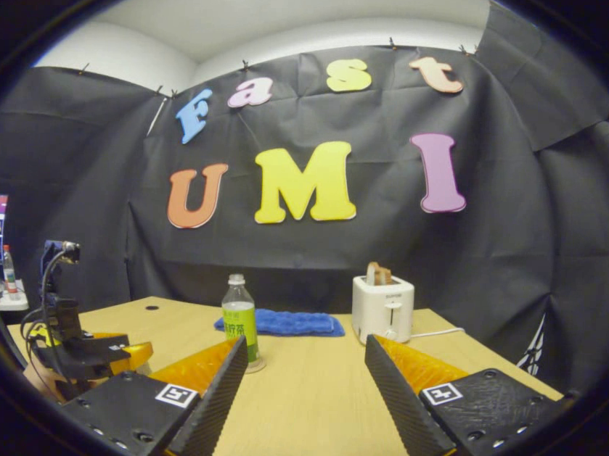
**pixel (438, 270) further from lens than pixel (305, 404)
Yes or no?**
yes

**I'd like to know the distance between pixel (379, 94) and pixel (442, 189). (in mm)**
514 mm

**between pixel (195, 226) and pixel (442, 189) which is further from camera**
pixel (195, 226)

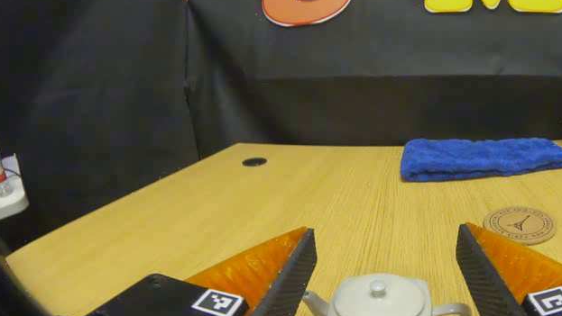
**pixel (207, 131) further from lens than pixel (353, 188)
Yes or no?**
yes

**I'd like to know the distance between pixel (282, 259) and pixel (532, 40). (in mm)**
633 mm

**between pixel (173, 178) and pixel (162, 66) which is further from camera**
pixel (162, 66)

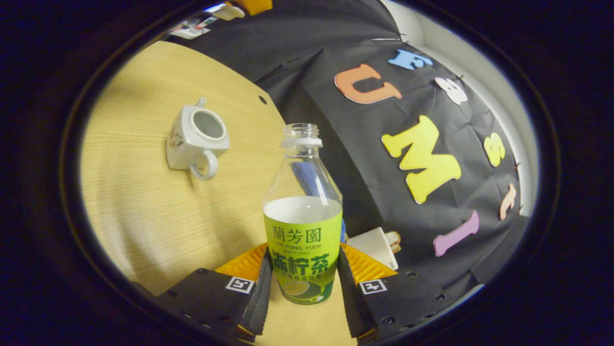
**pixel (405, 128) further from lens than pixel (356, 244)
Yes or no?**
yes

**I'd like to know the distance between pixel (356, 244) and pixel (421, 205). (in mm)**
325 mm

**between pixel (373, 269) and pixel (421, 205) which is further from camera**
pixel (421, 205)

